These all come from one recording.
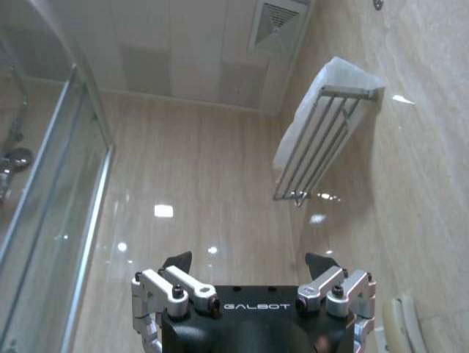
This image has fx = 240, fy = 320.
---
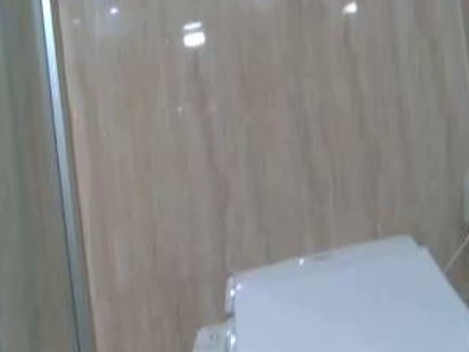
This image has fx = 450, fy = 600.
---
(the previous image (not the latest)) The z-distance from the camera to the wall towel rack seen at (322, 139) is 93.0 centimeters.
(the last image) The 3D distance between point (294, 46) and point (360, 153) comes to 27.1 centimeters.
